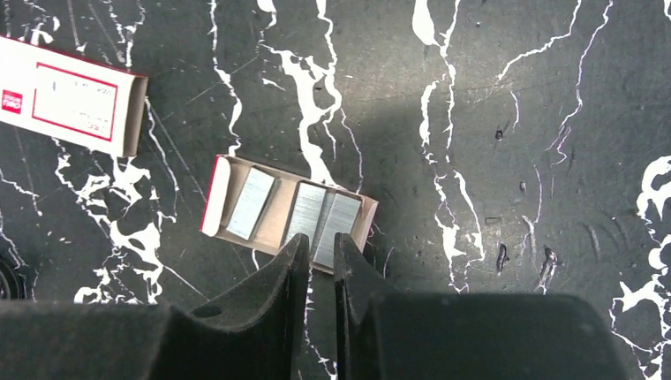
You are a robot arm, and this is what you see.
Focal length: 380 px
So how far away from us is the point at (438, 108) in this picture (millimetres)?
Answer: 169
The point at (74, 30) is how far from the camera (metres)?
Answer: 0.183
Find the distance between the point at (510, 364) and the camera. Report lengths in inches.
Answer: 1.2
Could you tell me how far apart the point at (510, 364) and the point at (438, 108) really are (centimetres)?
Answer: 15.0
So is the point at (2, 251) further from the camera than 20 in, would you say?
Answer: No.
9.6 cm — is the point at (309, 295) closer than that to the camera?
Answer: No.
